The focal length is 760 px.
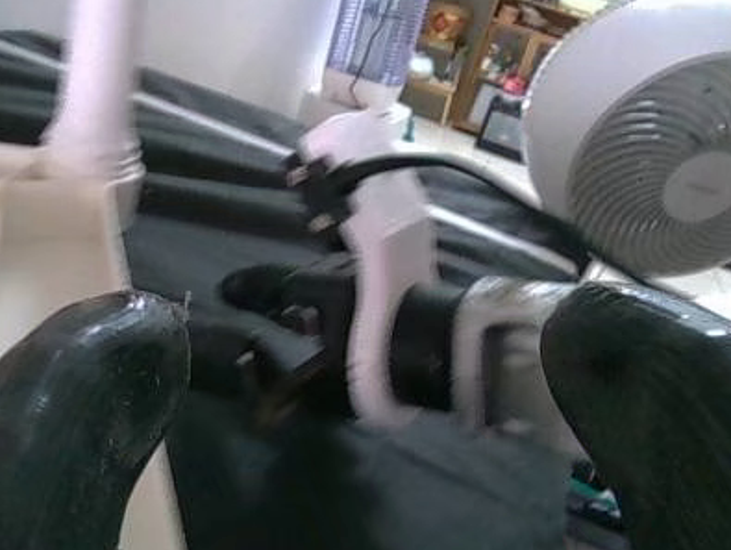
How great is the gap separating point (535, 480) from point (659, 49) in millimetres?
335

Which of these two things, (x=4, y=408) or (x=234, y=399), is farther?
(x=234, y=399)

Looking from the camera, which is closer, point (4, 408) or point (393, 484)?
point (4, 408)

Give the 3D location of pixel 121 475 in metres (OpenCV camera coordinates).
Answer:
(-0.025, 0.020, 0.075)

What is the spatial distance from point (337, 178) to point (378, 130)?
26mm

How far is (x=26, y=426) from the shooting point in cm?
6.2

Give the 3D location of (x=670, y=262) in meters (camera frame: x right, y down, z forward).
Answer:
(0.231, -0.010, 0.598)

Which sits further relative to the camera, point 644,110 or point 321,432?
point 644,110

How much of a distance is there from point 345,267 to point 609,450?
0.748 feet

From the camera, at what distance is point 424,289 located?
294 mm

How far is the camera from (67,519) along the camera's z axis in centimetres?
6.1

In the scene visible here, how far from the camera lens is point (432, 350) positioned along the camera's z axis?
28.6 centimetres

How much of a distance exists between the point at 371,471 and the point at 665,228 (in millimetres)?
381

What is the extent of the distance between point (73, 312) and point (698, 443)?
0.065 metres

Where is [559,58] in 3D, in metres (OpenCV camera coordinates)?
(0.151, -0.170, 0.611)

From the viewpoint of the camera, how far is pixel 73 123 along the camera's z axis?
1.180 ft

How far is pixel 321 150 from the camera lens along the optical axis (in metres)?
0.292

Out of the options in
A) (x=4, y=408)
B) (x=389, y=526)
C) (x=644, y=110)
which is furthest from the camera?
(x=644, y=110)

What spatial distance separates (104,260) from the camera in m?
0.327

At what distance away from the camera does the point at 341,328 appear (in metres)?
0.303

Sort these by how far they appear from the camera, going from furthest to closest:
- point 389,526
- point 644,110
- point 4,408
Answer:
point 644,110 > point 389,526 > point 4,408

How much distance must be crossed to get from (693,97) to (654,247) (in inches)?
4.65

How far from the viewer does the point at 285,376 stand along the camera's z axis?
1.027 ft
